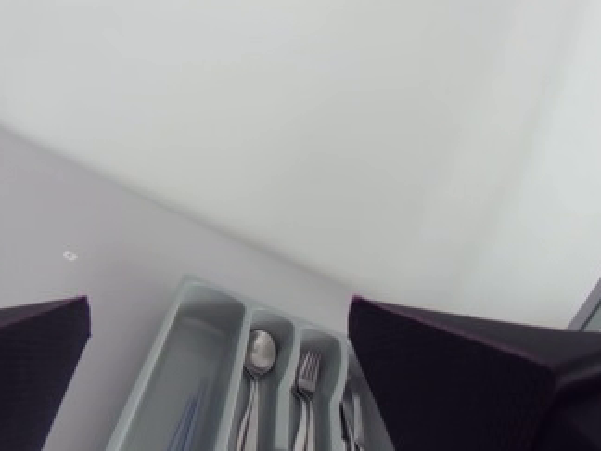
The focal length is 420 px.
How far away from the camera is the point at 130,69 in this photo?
68.1 cm

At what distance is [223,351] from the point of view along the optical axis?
0.487 metres

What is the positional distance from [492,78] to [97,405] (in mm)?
761

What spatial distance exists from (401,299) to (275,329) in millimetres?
394

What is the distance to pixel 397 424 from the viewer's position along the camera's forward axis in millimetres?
81

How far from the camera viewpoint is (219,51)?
0.669 m

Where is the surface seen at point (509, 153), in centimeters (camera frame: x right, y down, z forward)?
(39.7, -12.6, 71.6)

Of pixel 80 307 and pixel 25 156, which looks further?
pixel 25 156

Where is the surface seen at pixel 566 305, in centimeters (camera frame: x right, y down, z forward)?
(62.8, 19.0, 83.1)

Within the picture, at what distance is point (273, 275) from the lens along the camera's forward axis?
2.372 feet

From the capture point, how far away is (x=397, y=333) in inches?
3.31

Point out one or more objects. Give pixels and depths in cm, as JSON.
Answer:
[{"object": "organizer", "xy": [177, 360], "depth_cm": 44.0}]

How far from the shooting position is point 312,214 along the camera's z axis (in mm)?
772

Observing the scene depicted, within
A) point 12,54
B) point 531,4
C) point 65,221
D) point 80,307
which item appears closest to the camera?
point 80,307

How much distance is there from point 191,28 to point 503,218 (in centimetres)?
67.7

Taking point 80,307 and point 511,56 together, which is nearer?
point 80,307

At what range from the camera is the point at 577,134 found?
696 mm

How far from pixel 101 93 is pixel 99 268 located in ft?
1.221
